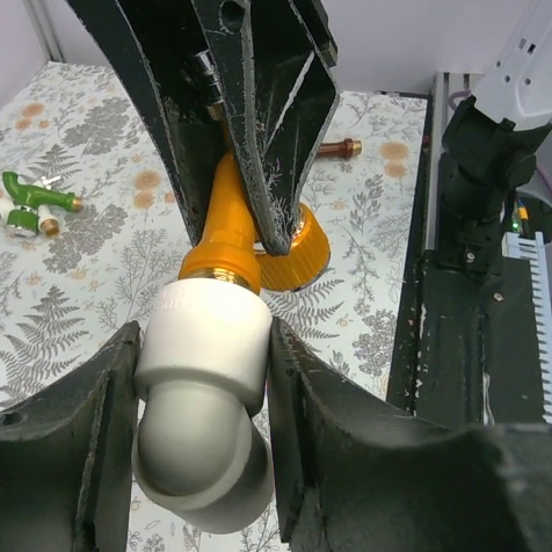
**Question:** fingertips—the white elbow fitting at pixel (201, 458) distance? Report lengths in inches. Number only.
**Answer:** 1.9

